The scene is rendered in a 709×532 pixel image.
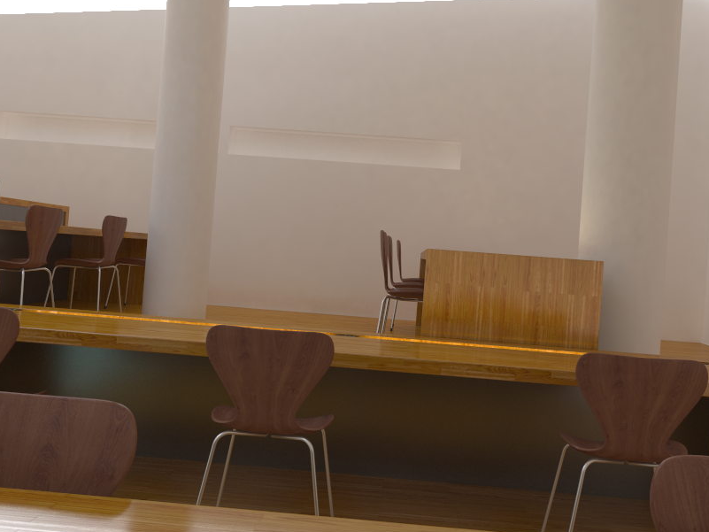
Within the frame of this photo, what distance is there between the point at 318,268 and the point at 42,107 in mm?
2960

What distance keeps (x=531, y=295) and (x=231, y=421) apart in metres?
1.52

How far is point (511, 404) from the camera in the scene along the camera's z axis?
332cm

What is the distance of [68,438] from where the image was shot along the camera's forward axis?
118 centimetres

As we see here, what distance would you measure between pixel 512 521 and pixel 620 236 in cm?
155

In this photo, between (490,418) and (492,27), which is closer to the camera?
(490,418)

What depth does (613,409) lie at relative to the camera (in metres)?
2.35

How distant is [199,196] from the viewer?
532 cm

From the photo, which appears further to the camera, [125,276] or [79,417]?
[125,276]

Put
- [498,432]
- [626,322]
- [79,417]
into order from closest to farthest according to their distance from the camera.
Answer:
[79,417]
[498,432]
[626,322]

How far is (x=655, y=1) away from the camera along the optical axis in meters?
3.72

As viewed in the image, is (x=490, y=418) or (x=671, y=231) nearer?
(x=490, y=418)

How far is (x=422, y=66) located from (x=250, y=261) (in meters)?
2.35

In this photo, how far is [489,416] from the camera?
10.9ft

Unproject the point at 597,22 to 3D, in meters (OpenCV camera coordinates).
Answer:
(1.23, -1.23, 3.90)

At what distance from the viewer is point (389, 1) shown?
7.15m

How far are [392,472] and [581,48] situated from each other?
4901 mm

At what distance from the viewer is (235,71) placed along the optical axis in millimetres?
7147

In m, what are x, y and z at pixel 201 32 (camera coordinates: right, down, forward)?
(-1.03, -1.57, 5.26)

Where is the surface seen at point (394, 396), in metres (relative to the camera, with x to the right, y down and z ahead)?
(0.17, 0.55, 3.36)

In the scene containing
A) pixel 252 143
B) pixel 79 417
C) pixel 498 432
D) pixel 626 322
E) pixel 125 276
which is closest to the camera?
pixel 79 417

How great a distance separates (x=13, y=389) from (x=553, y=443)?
2.33 meters

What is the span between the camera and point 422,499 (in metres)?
3.09
